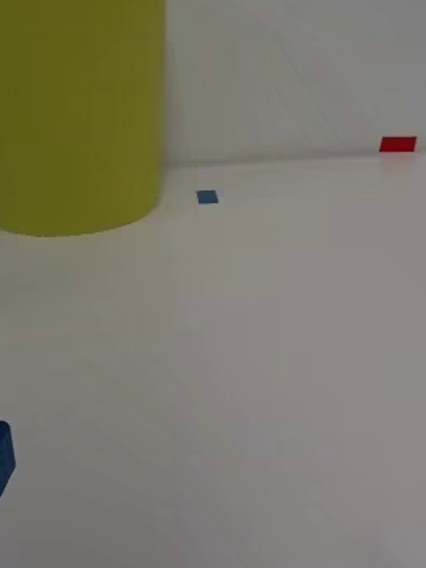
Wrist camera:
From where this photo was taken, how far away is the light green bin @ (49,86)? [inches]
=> 18.3 inches.
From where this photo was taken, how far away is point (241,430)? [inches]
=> 12.2 inches.
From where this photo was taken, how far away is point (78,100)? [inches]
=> 18.7 inches.
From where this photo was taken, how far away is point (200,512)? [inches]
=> 10.5 inches.
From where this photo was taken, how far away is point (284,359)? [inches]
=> 14.2 inches.
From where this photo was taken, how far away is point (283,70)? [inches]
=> 25.7 inches.
